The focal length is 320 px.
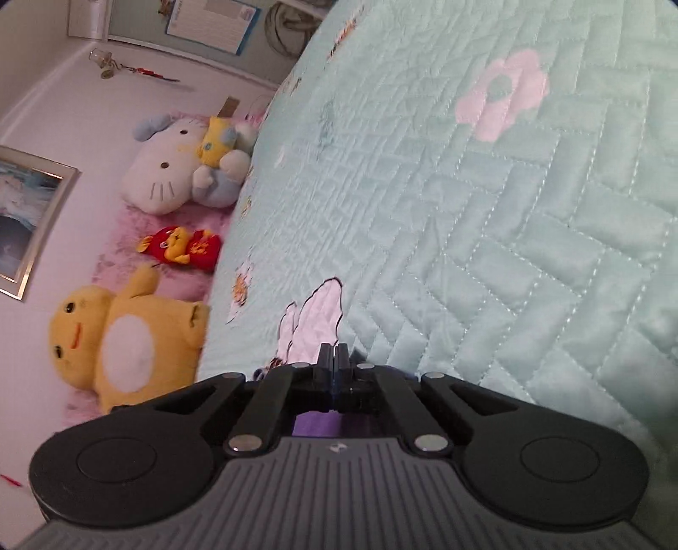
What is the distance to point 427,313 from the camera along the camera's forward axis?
0.131 m

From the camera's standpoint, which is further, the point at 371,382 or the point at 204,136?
the point at 204,136

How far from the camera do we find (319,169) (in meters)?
0.328

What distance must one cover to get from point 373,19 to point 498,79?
347 millimetres

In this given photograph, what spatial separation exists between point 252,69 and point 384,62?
7.223ft

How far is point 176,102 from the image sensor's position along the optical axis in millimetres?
1608

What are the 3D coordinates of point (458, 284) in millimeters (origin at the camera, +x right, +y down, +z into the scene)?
(46, 3, 120)

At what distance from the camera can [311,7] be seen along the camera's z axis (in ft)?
4.730

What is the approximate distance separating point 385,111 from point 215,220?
3.967ft

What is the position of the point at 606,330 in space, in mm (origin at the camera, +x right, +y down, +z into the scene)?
(72, 15, 63)

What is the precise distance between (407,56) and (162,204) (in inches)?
45.83

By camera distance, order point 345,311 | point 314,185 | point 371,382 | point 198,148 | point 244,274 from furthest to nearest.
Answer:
point 198,148, point 244,274, point 314,185, point 345,311, point 371,382

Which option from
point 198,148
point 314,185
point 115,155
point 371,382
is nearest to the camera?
point 371,382

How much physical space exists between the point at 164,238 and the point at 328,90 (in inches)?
37.59

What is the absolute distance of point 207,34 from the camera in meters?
1.575

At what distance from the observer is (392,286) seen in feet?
0.524

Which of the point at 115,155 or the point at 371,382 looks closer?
the point at 371,382

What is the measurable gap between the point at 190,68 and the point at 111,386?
2130mm

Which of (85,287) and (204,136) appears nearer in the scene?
(85,287)

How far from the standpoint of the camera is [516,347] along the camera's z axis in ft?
0.292

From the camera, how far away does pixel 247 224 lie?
0.678 meters

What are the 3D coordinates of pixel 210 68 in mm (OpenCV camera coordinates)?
(-971, -1537, 1823)

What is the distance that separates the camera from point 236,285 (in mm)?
577
